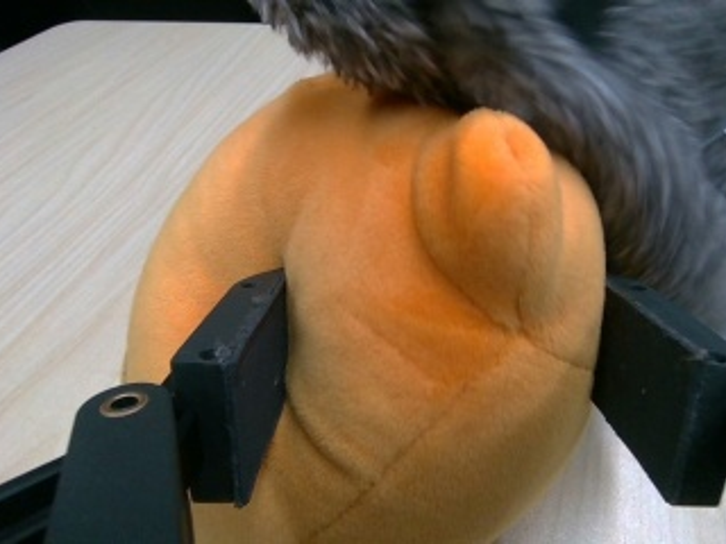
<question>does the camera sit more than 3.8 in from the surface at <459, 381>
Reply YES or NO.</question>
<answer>NO</answer>
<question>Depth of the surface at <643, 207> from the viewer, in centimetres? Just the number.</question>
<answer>10</answer>
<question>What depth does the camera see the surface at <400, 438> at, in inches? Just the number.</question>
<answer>3</answer>
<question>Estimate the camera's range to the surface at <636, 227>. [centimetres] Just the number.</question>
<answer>10</answer>
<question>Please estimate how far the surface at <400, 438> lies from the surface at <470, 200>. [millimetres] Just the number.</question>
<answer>39</answer>
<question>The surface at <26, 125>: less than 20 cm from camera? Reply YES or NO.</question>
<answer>NO</answer>
